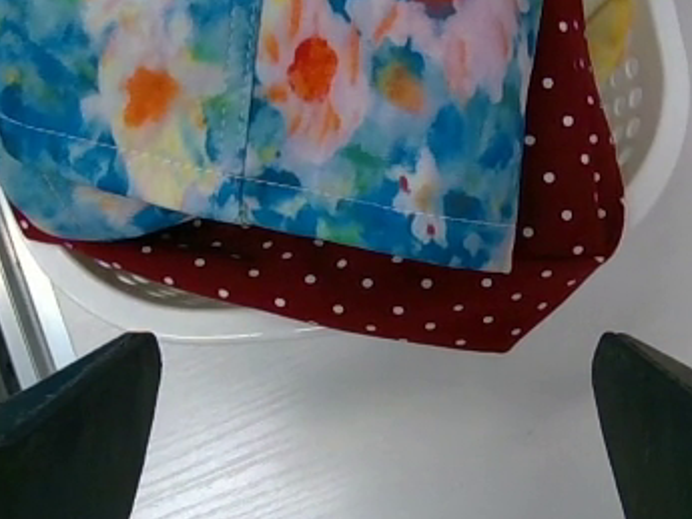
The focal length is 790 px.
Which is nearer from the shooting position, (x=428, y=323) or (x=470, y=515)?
(x=428, y=323)

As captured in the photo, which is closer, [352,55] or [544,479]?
[352,55]

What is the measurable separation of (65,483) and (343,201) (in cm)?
9.9

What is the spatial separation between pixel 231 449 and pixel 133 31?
20.6cm

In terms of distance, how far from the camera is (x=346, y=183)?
188 millimetres

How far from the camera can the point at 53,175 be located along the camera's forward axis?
0.720 feet

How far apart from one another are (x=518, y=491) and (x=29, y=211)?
222mm

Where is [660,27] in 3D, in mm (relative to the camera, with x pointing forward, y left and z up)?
(268, -110, 82)

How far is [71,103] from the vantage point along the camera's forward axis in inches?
7.57

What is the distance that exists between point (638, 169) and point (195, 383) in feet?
0.663

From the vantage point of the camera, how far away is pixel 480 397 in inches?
13.22

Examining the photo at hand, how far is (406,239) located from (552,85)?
7.0cm

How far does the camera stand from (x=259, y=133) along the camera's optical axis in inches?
7.43

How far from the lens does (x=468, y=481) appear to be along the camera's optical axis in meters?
0.331

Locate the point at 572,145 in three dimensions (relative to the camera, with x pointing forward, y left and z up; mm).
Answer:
(222, -65, 33)

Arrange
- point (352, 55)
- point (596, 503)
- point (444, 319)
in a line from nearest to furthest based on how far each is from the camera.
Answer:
point (352, 55) → point (444, 319) → point (596, 503)

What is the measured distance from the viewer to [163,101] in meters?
0.188

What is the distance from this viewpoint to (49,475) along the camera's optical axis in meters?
0.104

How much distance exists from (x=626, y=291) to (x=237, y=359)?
173 mm

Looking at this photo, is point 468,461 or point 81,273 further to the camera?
point 468,461

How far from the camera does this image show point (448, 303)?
234mm

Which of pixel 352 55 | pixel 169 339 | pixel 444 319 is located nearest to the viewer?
pixel 352 55

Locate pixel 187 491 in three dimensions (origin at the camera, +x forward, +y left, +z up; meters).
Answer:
(0.337, 0.067, -0.099)
